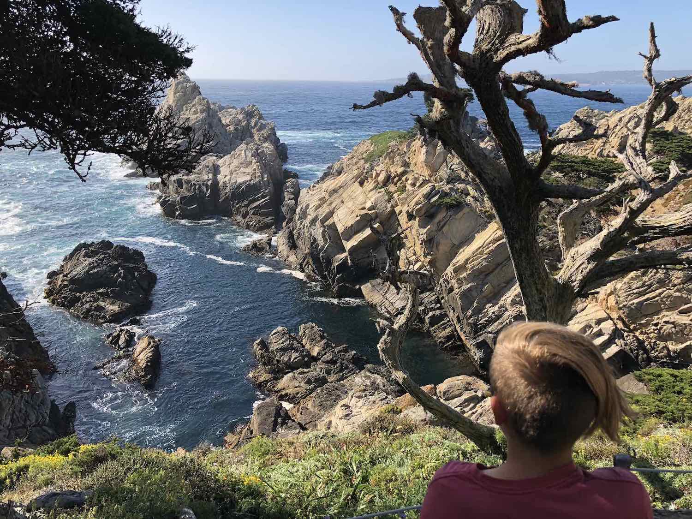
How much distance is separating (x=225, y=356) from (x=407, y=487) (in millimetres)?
27417

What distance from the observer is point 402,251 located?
39.5m

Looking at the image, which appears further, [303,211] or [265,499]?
[303,211]

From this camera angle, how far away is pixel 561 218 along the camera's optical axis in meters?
7.46

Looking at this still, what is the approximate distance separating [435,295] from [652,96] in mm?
29977

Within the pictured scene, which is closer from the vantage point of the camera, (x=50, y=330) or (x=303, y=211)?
(x=50, y=330)

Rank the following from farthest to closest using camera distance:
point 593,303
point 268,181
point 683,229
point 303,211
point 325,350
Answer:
point 268,181, point 303,211, point 325,350, point 593,303, point 683,229

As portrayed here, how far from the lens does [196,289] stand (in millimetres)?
42688

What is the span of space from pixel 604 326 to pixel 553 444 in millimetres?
26251

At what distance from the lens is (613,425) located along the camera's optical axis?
6.66ft

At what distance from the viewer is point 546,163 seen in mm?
5641

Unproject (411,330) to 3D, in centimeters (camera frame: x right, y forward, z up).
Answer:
(493, 3550, -529)

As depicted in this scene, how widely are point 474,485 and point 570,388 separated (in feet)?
1.86

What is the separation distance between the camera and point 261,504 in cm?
772

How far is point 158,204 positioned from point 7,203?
18658mm

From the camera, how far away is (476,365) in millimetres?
31250

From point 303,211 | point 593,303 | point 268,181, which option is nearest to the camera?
point 593,303

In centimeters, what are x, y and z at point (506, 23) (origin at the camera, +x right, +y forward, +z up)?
(191, 563, 281)

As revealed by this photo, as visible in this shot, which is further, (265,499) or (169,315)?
(169,315)

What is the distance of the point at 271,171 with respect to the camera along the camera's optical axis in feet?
214

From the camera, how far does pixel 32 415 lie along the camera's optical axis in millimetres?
23391

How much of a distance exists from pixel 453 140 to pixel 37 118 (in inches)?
288

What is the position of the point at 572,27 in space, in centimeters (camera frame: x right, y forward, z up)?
(229, 478, 234)
